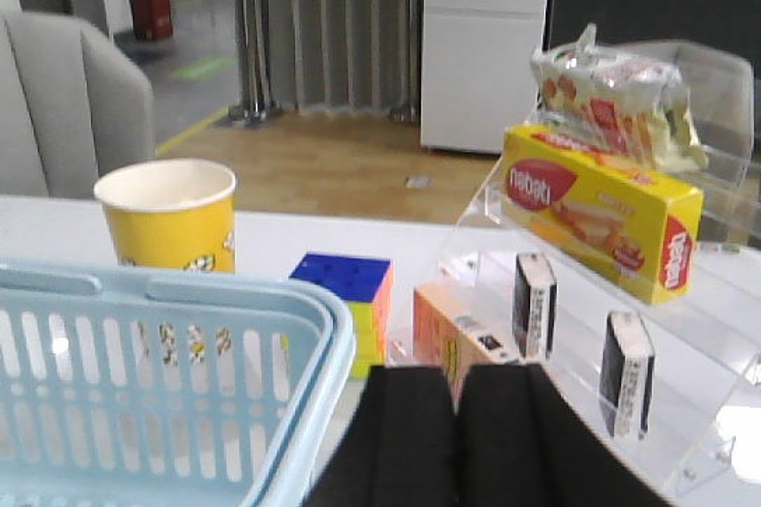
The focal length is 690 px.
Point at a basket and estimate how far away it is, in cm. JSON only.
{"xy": [169, 398], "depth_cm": 47.6}
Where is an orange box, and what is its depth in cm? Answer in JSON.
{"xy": [626, 218], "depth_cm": 51.0}
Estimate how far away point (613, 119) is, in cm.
54.6
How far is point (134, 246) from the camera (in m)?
0.596
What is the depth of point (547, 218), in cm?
59.3
